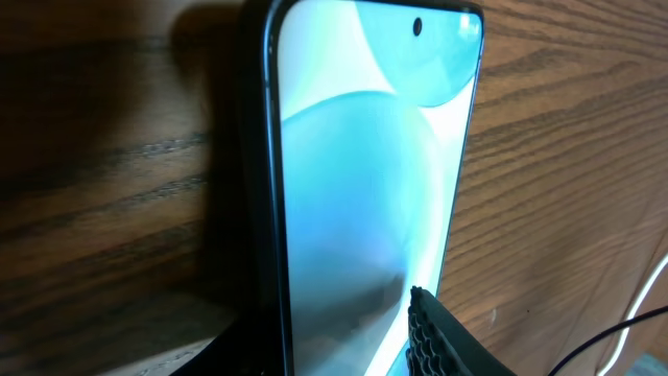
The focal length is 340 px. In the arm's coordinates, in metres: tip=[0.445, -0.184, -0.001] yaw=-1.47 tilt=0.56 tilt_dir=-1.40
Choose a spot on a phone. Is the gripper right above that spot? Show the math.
Phone: pixel (360, 68)
Where the gripper would land: (314, 288)
Offset right in the picture ≈ 0.002 m
Offset up in the picture ≈ 0.064 m
Picture right, in the arm's axes = (cos(yaw), sin(yaw)) = (cos(-1.47), sin(-1.47)) = (0.101, -0.995)
Picture up, in the arm's axes = (-sin(yaw), cos(yaw)) = (0.995, 0.101)
Move = offset right · picture right + offset up · picture up = 0.002 · (0.101, -0.995) + 0.064 · (0.995, 0.101) = (0.064, 0.004) m
Target = tip + move = (0.445, -0.184) + (0.064, 0.004) = (0.509, -0.180) m
Distance to move = √(0.064² + 0.004²) = 0.064 m
Lined up (within 0.02 m)? 0.064 ≥ 0.02, so no
